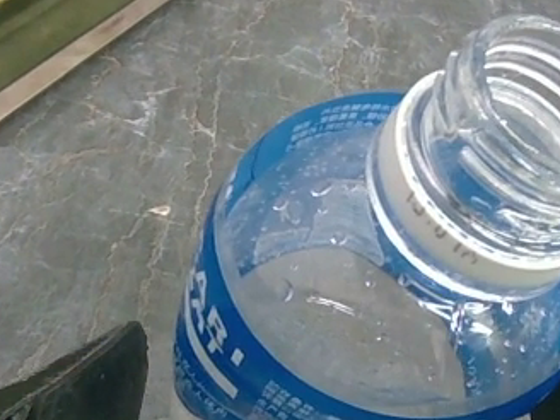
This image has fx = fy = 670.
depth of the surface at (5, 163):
28.9 cm
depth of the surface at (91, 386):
11.7 cm
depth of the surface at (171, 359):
25.7 cm
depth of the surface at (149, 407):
24.6 cm
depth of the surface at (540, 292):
9.0 cm
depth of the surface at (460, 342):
9.1 cm
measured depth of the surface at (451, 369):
9.2 cm
